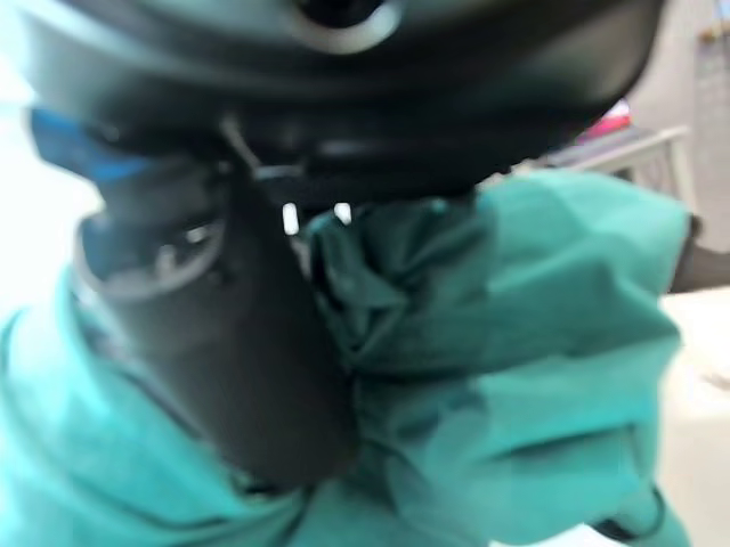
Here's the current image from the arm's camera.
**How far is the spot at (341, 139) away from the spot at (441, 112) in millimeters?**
Roughly 19 mm.

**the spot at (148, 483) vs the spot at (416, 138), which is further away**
The spot at (148, 483).

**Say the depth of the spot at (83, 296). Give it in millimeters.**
Roughly 119 mm.

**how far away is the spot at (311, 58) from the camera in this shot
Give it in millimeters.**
Roughly 52 mm.

